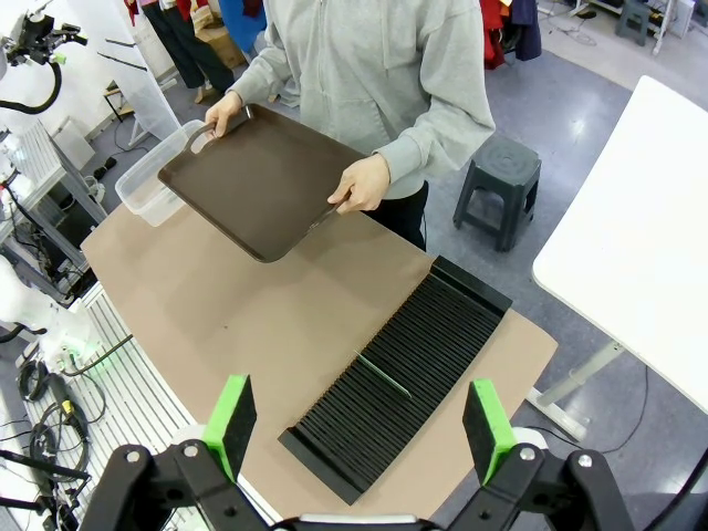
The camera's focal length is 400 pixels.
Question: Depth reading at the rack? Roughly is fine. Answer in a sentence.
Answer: Measured from the camera, the rack is 74 cm away.

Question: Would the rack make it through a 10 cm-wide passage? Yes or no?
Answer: no

